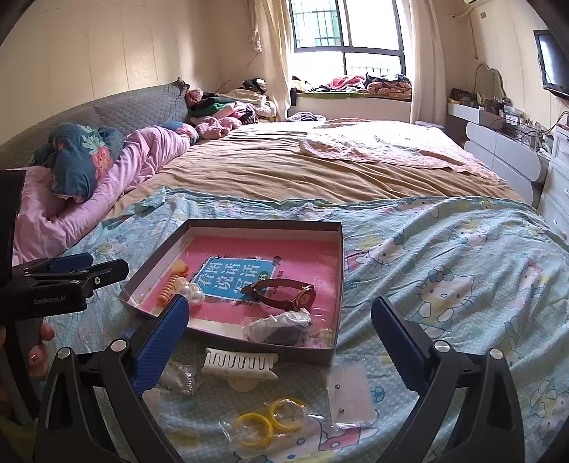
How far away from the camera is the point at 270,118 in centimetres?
223.7

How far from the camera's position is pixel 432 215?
0.38m

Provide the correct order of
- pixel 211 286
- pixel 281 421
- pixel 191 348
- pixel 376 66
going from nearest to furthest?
pixel 281 421
pixel 191 348
pixel 211 286
pixel 376 66

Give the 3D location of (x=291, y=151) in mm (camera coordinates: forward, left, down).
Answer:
(891, -28, -328)

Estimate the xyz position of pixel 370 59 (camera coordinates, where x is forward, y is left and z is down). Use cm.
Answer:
(237.9, -124.9, -246.2)

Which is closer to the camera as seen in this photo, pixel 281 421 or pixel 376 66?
pixel 281 421

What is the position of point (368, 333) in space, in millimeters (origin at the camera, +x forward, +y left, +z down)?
(231, -97, 116)

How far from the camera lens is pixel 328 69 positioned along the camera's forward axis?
2617 mm

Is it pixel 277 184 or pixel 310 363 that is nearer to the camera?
pixel 310 363

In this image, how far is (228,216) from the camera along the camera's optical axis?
49.6 cm

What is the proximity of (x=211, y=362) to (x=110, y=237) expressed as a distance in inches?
19.94

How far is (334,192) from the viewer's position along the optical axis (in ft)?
1.80

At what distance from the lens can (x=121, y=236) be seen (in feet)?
1.57

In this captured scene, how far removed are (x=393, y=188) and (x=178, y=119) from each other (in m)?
1.98

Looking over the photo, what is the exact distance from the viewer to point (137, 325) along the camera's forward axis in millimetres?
234

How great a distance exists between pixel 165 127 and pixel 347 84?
236.9cm

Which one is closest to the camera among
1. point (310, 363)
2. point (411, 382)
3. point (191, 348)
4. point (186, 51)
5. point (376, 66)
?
point (411, 382)

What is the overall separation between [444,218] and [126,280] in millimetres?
633

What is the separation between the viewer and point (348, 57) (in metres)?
2.46

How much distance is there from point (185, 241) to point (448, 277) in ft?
1.52

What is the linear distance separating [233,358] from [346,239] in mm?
268

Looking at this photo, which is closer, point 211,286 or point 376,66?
point 211,286

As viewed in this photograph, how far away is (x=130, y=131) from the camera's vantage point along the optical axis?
1.31 metres
